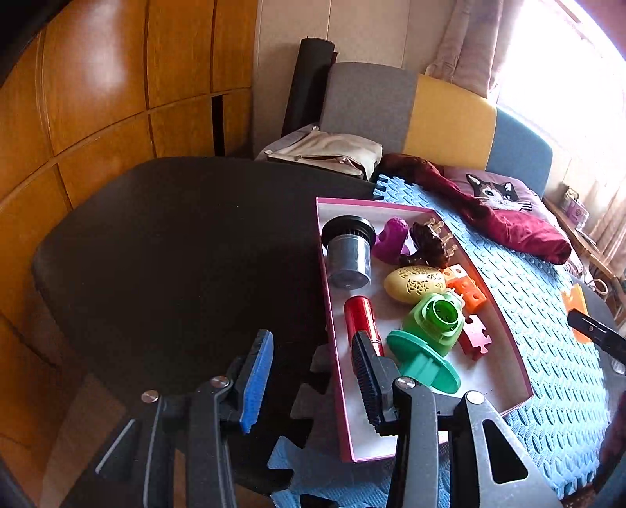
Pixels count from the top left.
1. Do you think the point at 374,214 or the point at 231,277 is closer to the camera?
the point at 231,277
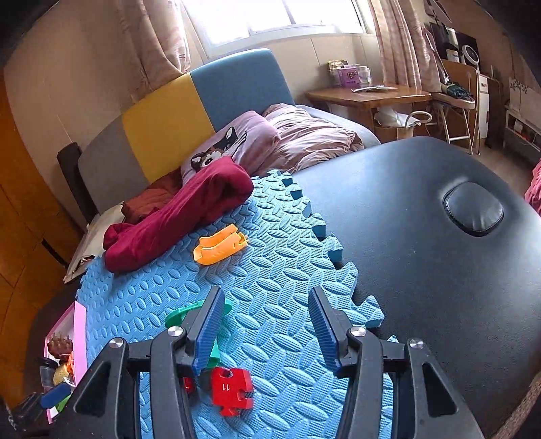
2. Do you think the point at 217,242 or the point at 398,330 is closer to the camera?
the point at 398,330
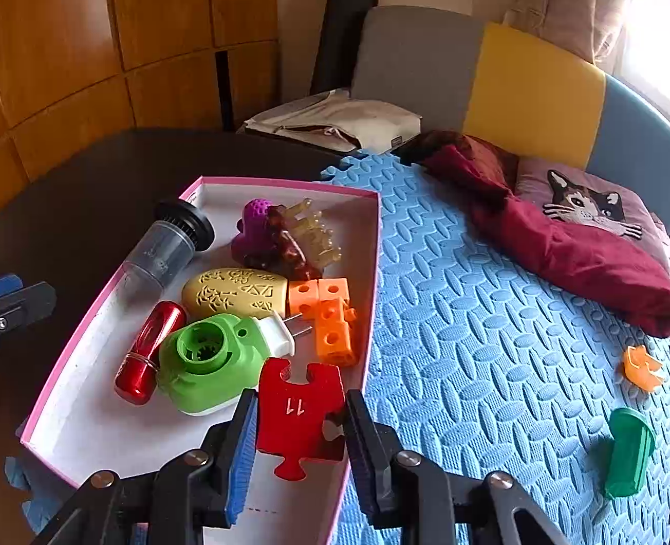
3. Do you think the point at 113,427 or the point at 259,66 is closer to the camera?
the point at 113,427
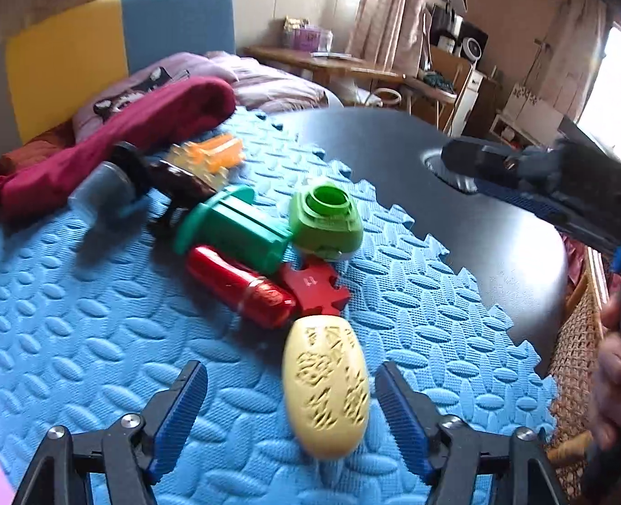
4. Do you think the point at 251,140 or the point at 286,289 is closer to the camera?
the point at 286,289
